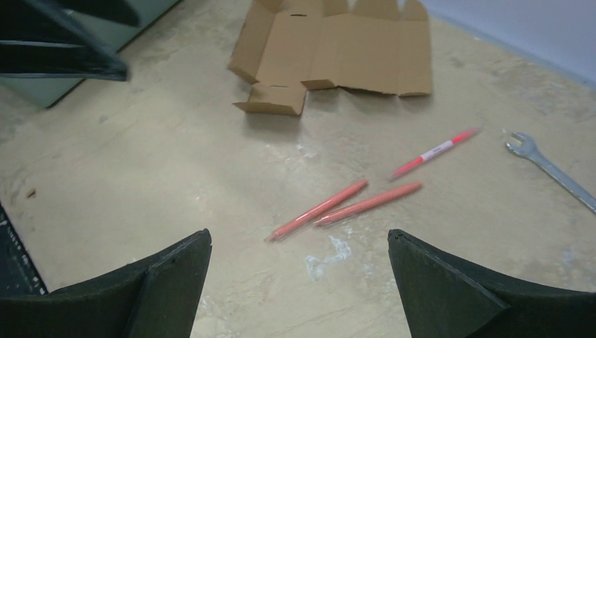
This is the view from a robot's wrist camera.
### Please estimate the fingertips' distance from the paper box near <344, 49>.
44.2 centimetres

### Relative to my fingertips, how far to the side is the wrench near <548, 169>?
right by 31.2 centimetres

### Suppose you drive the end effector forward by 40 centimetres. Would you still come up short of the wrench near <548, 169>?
no

